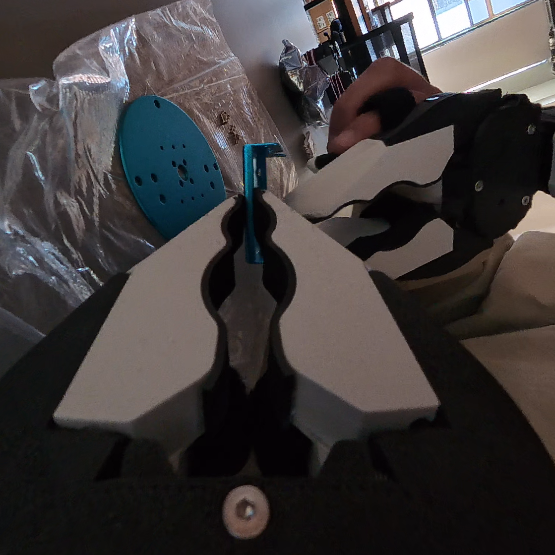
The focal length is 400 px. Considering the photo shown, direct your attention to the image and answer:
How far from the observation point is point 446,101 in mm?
180

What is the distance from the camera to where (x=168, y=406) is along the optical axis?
68 mm

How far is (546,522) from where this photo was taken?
0.193 feet

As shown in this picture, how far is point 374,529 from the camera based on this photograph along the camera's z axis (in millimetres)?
53

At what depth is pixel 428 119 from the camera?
180mm

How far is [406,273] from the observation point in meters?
0.214

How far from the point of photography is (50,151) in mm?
119

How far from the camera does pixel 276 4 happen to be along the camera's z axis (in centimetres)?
45.9

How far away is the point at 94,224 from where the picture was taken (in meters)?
0.136
